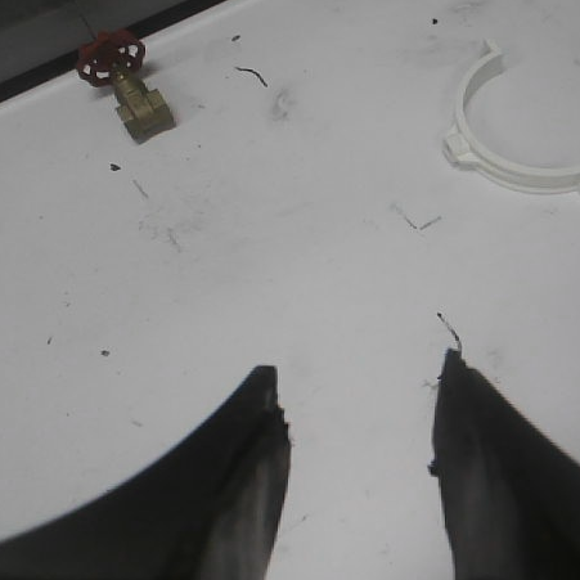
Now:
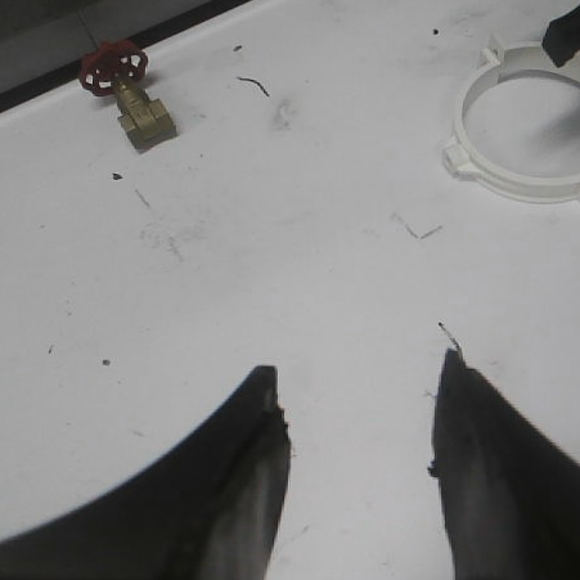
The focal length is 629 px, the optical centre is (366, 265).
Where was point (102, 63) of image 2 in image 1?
[99, 53]
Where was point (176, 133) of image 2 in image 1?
[174, 123]
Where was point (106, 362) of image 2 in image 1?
[104, 352]
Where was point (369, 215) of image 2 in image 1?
[368, 206]
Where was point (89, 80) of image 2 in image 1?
[86, 70]
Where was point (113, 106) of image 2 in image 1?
[111, 96]
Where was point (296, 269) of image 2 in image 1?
[295, 260]
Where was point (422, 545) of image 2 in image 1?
[420, 535]
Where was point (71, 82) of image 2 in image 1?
[69, 73]
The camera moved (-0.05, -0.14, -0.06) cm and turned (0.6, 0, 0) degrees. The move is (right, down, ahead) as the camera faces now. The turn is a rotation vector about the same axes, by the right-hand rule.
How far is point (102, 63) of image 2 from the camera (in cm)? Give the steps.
Match in image 1: (99, 53)
Lens distortion: small
Without the rotation = (99, 53) rotated by (-0.6, 0, 0) degrees = (100, 60)
Disparity in y = 60 − 63 = -3 px, too small to triangulate
Estimated depth ≈ 45.7 cm
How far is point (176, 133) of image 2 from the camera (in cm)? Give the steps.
Match in image 1: (174, 123)
Lens distortion: small
Without the rotation = (174, 123) rotated by (-0.6, 0, 0) degrees = (174, 130)
Disparity in y = 130 − 133 = -3 px, too small to triangulate
Estimated depth ≈ 47.2 cm
